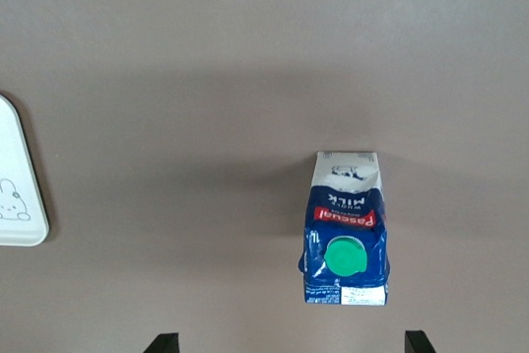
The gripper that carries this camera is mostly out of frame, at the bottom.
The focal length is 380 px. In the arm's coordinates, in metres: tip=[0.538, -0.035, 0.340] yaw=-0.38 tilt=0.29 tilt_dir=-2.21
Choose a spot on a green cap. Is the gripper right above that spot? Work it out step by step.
Green cap: pixel (345, 256)
Going straight down, the gripper lands at: (325, 142)
Gap right in the picture ≈ 0.024 m
Gap up in the picture ≈ -0.041 m
Picture right, in the arm's axes = (cos(yaw), sin(yaw)) = (cos(-0.38), sin(-0.38)) = (0.929, -0.371)
Picture up, in the arm's axes = (-sin(yaw), cos(yaw)) = (0.371, 0.929)
Move = gap right × picture right + gap up × picture up = 0.024 × (0.929, -0.371) + (-0.041) × (0.371, 0.929) = (0.007, -0.047) m
New position = tip + move = (0.538, -0.035) + (0.007, -0.047) = (0.545, -0.082) m
Length of the move = √(0.007² + (-0.047)²) = 0.048 m
Lined up (within 0.02 m)? 0.048 ≥ 0.02, so no
